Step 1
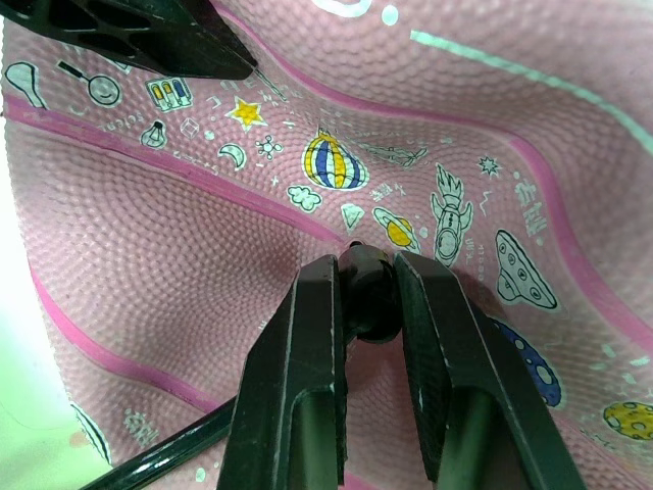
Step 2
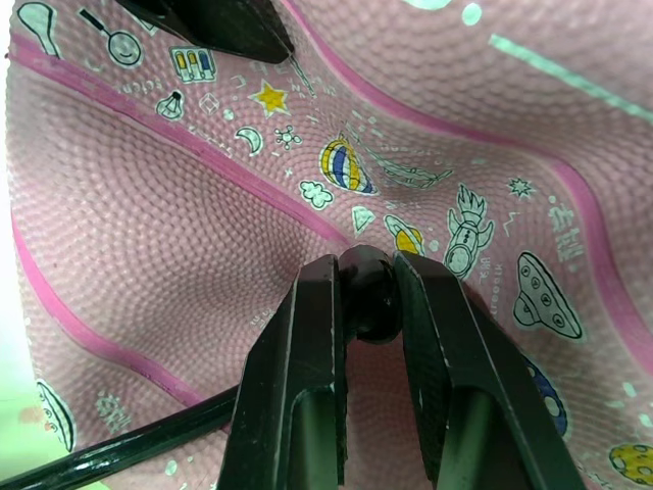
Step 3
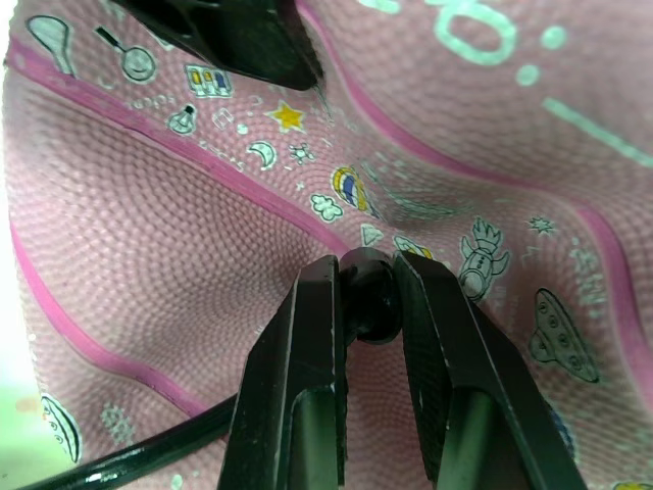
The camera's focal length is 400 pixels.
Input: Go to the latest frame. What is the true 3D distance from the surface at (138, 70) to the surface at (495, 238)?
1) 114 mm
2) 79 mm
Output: 2
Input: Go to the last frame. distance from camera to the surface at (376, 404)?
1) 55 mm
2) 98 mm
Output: 2
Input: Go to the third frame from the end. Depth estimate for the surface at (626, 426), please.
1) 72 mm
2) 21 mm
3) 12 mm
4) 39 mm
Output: 1
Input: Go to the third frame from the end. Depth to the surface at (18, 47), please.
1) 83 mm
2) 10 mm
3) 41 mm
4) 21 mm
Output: 1
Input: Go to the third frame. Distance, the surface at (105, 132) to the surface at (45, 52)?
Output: 16 mm
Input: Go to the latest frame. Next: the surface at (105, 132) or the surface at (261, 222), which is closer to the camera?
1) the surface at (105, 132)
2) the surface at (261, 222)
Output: 1
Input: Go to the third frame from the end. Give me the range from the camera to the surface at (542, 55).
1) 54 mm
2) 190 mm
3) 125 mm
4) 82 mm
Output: 1
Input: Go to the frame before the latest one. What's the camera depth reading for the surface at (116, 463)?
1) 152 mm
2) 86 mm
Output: 2
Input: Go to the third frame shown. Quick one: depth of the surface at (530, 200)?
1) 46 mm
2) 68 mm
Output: 2
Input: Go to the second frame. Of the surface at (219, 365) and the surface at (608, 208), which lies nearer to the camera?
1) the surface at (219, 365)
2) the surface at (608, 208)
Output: 2
